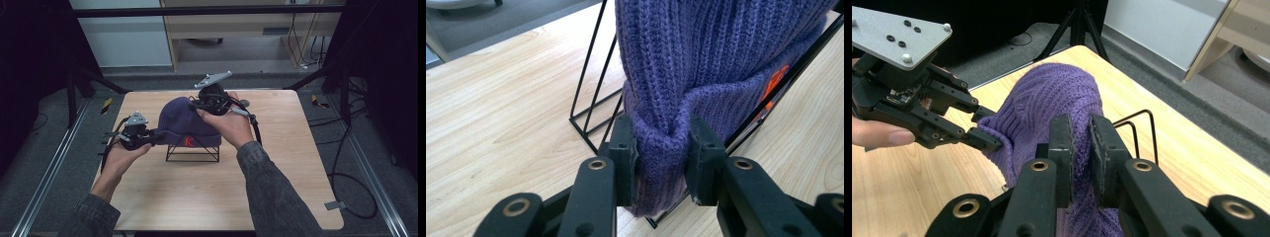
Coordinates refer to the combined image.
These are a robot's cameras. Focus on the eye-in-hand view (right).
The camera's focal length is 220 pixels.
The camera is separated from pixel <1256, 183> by 35 cm.
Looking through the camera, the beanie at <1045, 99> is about 14 cm away.
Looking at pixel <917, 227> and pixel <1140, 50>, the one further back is pixel <1140, 50>.
